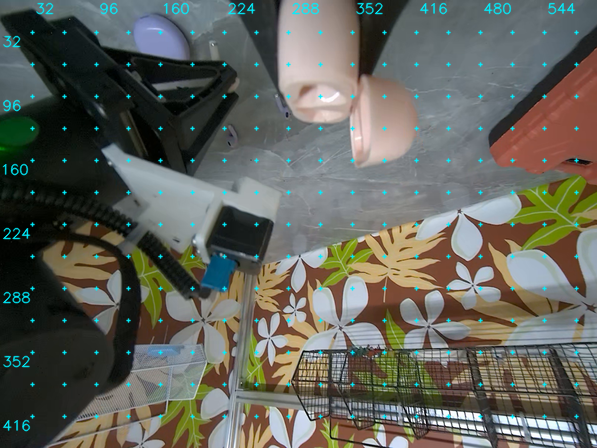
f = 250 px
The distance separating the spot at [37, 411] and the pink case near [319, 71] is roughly 0.132 metres.
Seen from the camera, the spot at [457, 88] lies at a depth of 0.301 metres.
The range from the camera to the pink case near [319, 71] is 0.058 metres.
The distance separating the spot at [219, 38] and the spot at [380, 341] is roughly 0.624 metres.
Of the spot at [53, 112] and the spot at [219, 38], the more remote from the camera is the spot at [219, 38].
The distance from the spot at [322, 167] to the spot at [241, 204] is 0.325 metres.
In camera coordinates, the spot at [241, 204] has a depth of 0.143 metres.
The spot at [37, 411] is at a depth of 0.091 metres.
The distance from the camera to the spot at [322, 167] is 0.447 metres.
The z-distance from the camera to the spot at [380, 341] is 0.599 metres.
